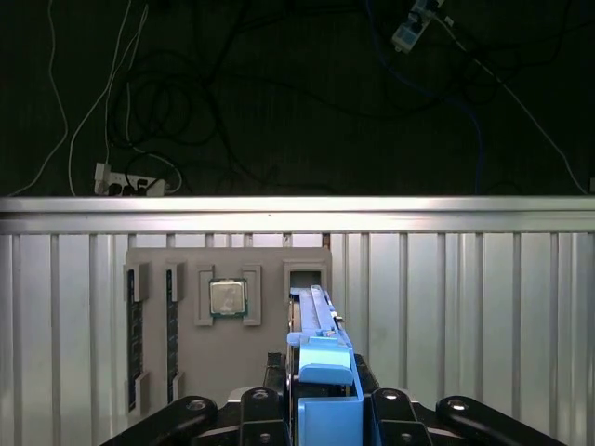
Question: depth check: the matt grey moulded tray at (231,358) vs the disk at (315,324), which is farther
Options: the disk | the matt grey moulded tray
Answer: the matt grey moulded tray

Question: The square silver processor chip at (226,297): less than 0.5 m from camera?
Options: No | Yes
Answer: Yes

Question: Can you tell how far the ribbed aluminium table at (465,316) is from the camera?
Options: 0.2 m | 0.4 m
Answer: 0.4 m

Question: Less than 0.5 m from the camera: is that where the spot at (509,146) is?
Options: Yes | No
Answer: No

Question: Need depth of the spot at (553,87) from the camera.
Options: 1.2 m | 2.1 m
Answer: 1.2 m

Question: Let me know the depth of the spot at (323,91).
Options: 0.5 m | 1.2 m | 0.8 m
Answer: 1.2 m

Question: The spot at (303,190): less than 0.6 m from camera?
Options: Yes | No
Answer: No

